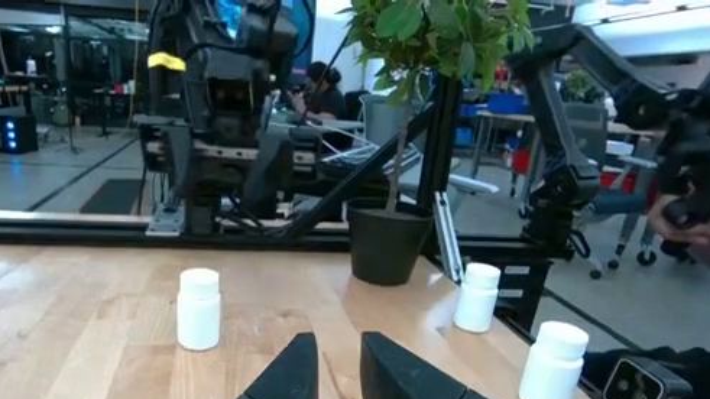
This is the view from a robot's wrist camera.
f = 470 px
If the robot turned its wrist camera as little as possible so that the bottle located at x=553, y=370 just slipped out of view, would it turn right or left?
Answer: Left
Which side should I shove the white cap located at x=563, y=340 from, left or right, so it slides out of the frame across the closer side edge?
Answer: Left
From which side should air be blown at the white cap located at x=563, y=340 to move it toward the photo's middle, right or left?
Answer: Right
